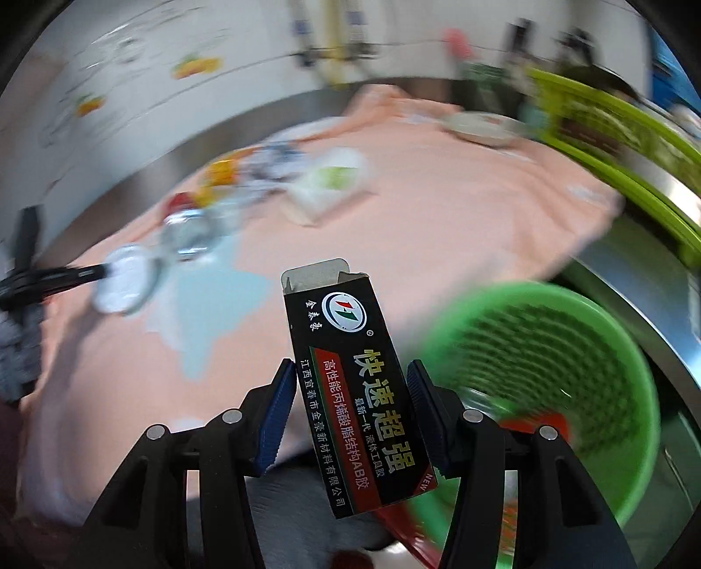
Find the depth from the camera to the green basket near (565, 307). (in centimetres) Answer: 21.5cm
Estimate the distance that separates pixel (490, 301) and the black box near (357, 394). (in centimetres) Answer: 18.1cm
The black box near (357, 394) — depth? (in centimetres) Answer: 10.3cm
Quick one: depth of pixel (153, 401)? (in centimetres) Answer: 17.2cm
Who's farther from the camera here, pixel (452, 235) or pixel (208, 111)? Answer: pixel (208, 111)
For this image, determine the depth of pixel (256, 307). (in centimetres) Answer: 22.0cm
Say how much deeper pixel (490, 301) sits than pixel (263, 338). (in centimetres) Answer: 3.0cm
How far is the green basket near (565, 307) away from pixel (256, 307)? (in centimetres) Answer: 30.4cm
